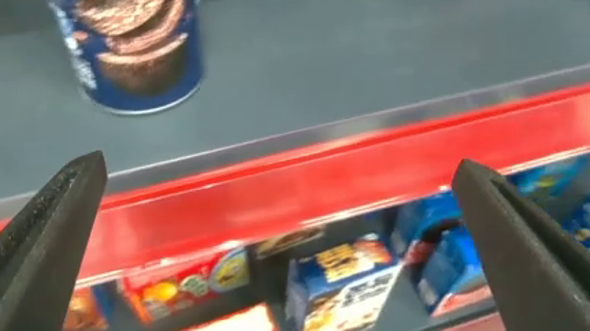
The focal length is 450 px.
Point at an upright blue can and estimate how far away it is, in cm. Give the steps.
Position in the image: (127, 28)
Edge pixels: (60, 31), (198, 22)
Size in the image = sqrt((198 - 60)**2 + (31 - 22)**2) = 138 px
Real size ~ 6.2 cm
Depth = focal length * real size / size in the image = 450 * 6.2 / 138 = 20.2 cm
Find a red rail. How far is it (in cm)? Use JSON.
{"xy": [572, 116], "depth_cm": 24.7}
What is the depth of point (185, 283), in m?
0.56
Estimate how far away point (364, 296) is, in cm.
49.1
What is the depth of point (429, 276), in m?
0.58
